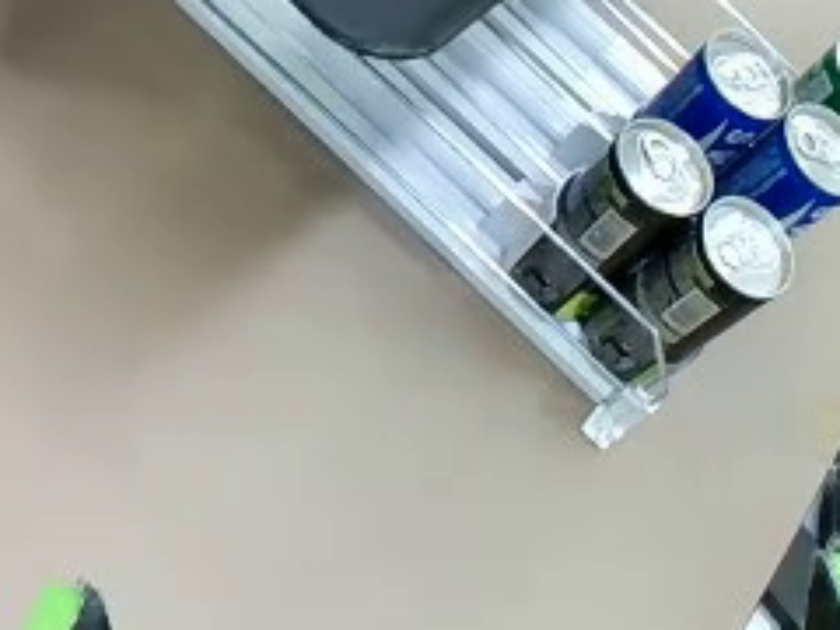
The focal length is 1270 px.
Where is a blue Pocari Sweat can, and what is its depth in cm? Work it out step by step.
Location: (729, 99)
Opposite edges: (686, 61), (767, 134)
Size in pixels = sqrt((767 - 686)^2 + (134 - 61)^2) = 109 px
Real size ≈ 5.3 cm
Distance = focal length * real size / size in pixels = 1270 * 5.3 / 109 = 61.8 cm
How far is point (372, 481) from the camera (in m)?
0.586
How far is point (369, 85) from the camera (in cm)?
68.4
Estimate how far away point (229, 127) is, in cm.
64.5
